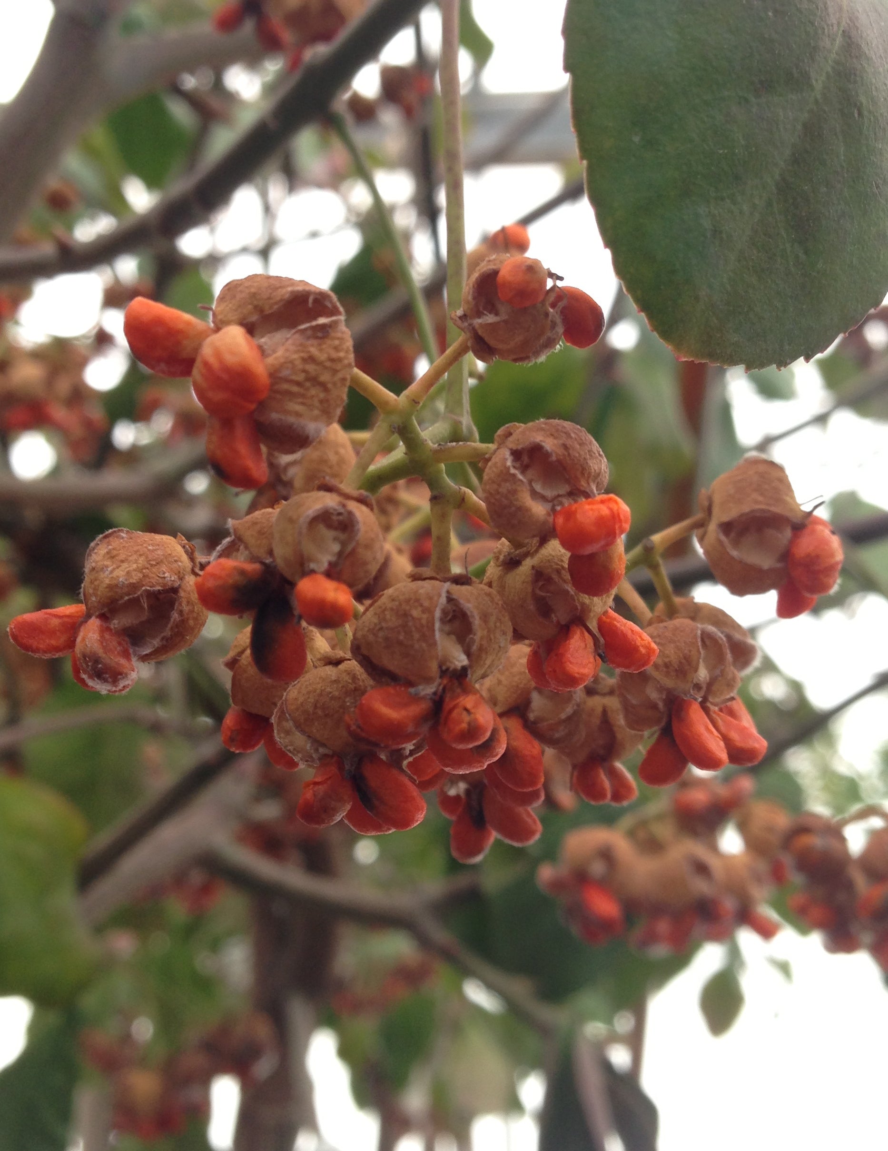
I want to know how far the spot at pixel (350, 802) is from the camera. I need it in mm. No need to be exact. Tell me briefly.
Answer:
Depth: 101 mm.
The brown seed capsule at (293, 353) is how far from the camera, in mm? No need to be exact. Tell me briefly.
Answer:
That's 96 mm.
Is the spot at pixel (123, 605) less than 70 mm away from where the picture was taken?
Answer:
nope
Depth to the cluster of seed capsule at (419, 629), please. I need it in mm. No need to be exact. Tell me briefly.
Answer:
The cluster of seed capsule at (419, 629) sits about 96 mm away.
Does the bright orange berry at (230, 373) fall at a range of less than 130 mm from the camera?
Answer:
yep
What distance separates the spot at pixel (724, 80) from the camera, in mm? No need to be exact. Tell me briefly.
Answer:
That's 100 mm.
